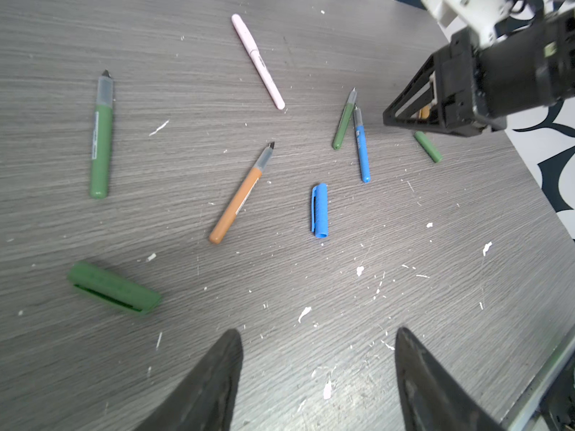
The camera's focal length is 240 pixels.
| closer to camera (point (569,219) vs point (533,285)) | point (533,285) |
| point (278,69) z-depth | 12.9in |
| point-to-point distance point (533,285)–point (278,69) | 19.3in |
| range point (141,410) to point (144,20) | 13.8in |
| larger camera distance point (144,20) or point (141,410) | point (144,20) |
